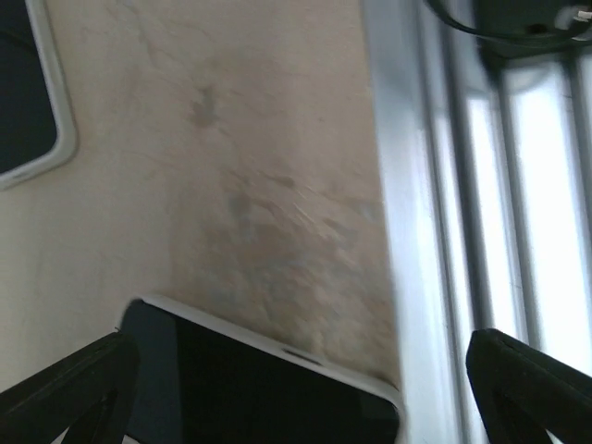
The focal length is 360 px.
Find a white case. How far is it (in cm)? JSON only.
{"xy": [65, 148], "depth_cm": 20.3}
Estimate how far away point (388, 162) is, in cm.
17.0
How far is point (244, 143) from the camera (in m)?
0.187
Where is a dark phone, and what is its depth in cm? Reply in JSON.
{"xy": [28, 122], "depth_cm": 20.5}
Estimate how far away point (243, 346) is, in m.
0.172
